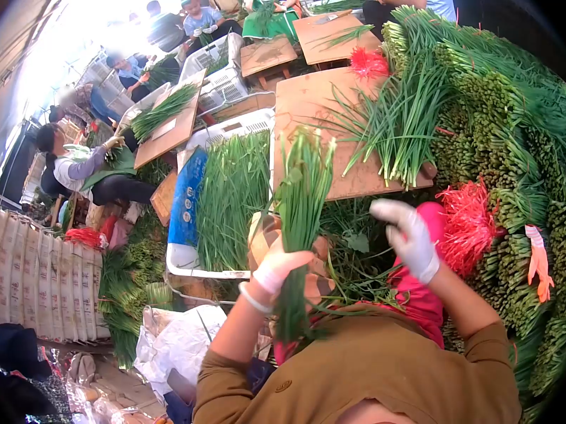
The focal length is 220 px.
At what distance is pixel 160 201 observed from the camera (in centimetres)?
105.3

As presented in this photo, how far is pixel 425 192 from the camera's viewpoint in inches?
24.48

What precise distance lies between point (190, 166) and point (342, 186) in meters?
0.712

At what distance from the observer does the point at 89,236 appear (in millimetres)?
973

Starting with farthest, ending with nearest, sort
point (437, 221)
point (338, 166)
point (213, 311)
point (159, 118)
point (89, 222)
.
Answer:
point (89, 222), point (159, 118), point (213, 311), point (338, 166), point (437, 221)

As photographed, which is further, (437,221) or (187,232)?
(187,232)

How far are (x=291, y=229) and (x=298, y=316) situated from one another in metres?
0.181

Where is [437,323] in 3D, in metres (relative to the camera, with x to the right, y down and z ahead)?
(0.363, 0.260, 0.362)

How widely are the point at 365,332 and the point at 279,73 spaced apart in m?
1.609

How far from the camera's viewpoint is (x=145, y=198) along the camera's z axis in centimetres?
116.0

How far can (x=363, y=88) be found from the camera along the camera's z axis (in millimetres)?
669

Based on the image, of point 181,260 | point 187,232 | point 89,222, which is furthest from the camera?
point 89,222

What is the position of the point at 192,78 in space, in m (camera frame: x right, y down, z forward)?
(-0.576, -0.862, 1.112)

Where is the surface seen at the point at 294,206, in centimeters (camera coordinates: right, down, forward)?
(1.9, -0.9, 35.6)

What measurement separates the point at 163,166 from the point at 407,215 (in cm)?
136.1

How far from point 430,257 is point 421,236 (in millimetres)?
42

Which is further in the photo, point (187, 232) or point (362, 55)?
point (187, 232)

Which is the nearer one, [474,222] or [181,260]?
[474,222]

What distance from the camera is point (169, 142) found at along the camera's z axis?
0.905 meters

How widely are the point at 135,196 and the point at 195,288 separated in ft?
2.271

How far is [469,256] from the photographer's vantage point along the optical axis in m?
0.334

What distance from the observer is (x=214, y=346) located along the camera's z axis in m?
0.318

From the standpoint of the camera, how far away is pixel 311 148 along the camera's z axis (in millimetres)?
343
